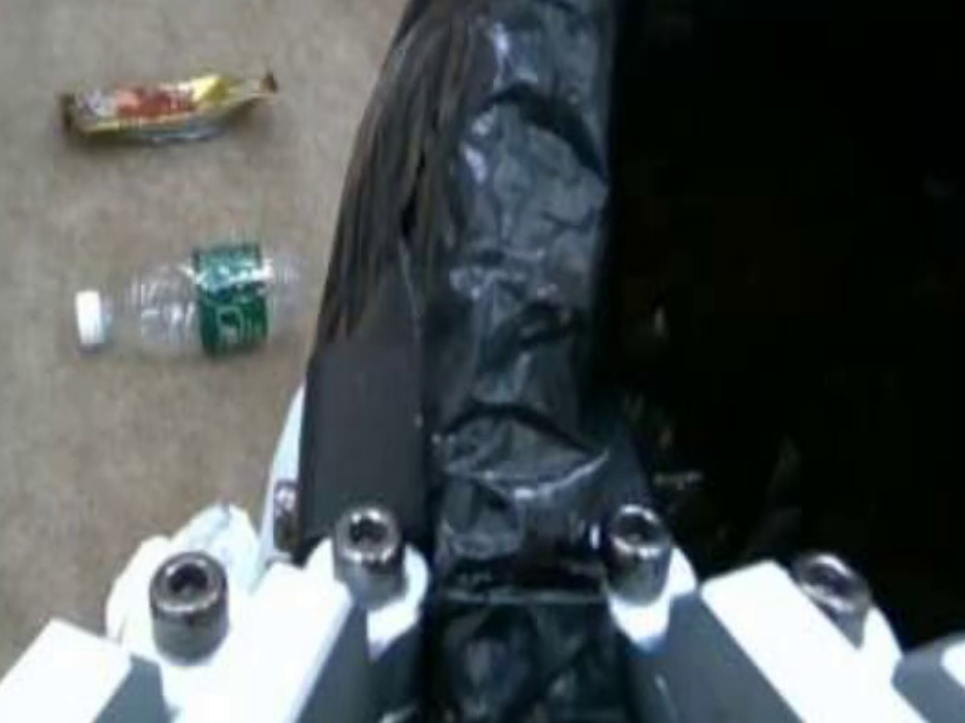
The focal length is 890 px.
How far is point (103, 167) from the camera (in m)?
0.804
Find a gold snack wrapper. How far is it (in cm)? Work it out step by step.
Position in the image: (156, 111)
Edges: (65, 123), (269, 98)
Apparent size = √((269 - 65)² + (123 - 98)²) = 206 px
Real size ≈ 18.8 cm
Depth = focal length × real size / apparent size = 890 × 18.8 / 206 = 81.2 cm
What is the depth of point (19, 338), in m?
0.693
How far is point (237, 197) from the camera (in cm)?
81.8
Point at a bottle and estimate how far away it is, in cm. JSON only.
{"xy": [217, 303], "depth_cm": 68.2}
